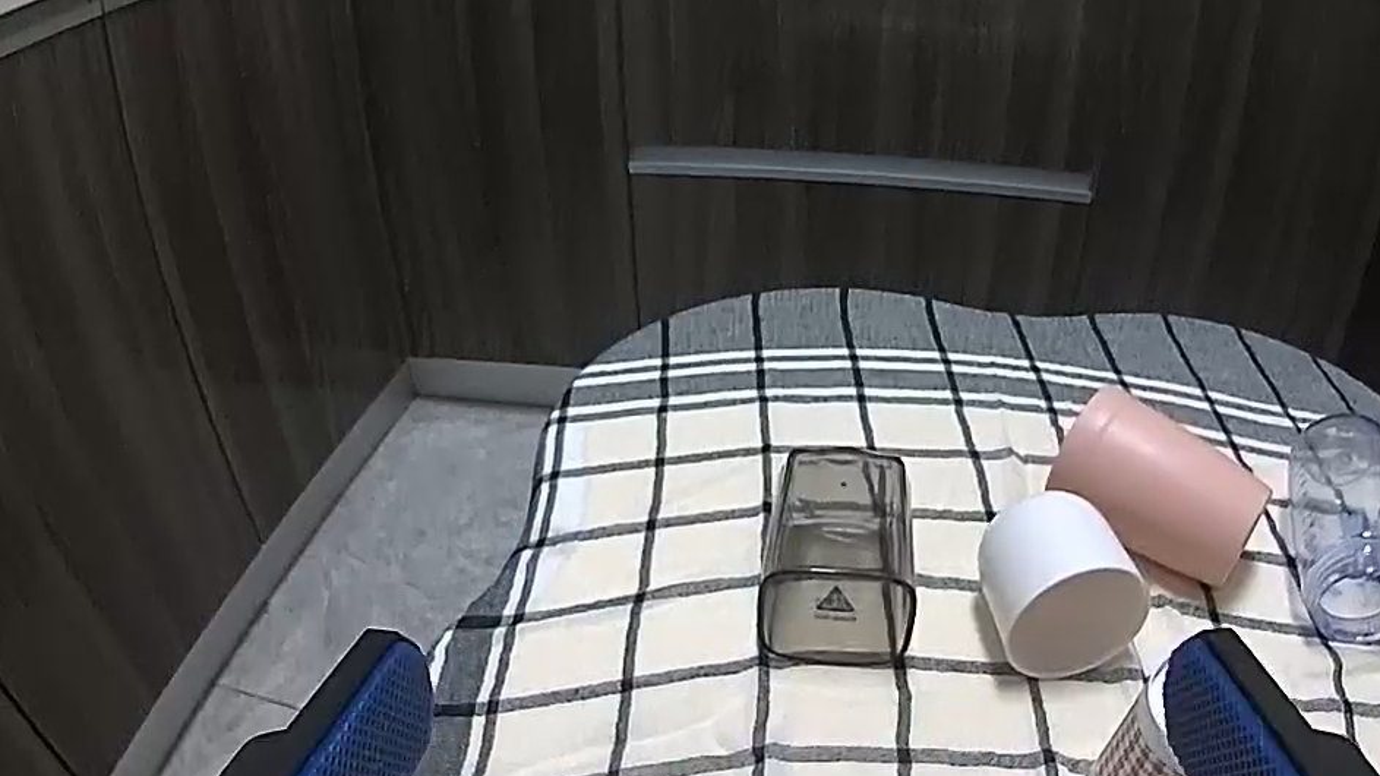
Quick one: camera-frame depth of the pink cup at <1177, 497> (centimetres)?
Approximately 41.4 cm.
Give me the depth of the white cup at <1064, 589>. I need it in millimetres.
About 355 mm from the camera.
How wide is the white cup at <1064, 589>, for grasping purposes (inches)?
About 2.4 in.
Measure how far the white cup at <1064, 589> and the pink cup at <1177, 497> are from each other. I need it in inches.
Looks like 4.0 in.
